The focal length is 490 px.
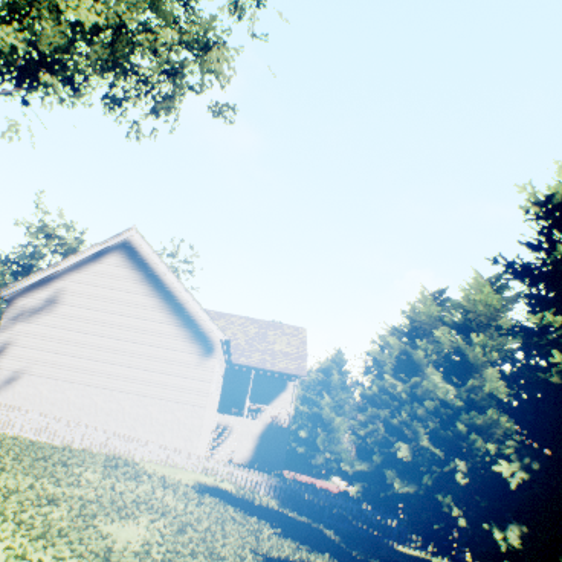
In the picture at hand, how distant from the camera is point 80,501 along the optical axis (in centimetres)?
1016

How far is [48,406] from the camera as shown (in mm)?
21312

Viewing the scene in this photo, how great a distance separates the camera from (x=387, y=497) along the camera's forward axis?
20.4m

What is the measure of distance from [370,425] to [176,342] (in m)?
11.4

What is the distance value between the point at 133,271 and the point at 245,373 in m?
14.2

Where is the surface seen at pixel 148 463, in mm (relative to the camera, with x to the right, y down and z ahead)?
(-5379, 7428, 18940)

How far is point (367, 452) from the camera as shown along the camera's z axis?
22.9 meters

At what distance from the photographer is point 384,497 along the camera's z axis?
20428 mm

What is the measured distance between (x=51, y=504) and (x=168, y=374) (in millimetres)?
12722

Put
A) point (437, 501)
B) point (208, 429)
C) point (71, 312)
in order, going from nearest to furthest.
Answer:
point (437, 501) < point (71, 312) < point (208, 429)

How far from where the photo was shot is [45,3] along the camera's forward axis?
1864 centimetres

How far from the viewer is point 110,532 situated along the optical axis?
882 centimetres

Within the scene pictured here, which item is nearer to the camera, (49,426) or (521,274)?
(521,274)

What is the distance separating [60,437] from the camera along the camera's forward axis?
1950cm

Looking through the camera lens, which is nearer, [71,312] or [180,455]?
[180,455]

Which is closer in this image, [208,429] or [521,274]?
[521,274]

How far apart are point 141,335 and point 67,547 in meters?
15.7

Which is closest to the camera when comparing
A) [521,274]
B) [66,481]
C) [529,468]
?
[529,468]

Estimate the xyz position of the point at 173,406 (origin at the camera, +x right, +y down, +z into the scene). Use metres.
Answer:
(-4.99, 5.85, 21.81)

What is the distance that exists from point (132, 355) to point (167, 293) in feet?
10.9

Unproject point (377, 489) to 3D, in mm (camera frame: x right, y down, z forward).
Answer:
(4137, 9046, 20552)

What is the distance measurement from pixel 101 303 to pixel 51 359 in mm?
3462

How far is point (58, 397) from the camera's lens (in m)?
21.5
